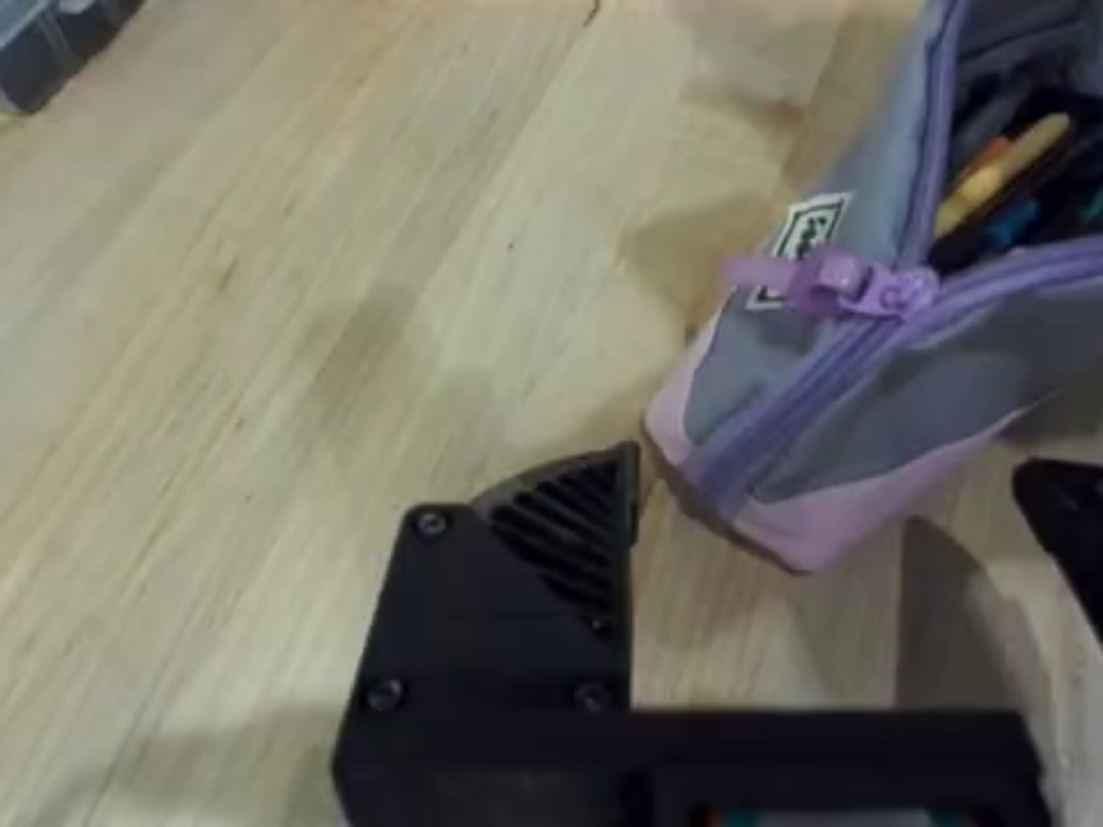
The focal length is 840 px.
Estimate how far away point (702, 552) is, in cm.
24.7
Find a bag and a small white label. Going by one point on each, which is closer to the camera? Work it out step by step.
Bag: at (874, 354), depth ~ 18.9 cm
Small white label: at (814, 217), depth ~ 23.1 cm
Comparison: 18.9 < 23.1
Closer: bag
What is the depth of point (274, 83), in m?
0.289
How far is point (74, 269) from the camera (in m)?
0.251
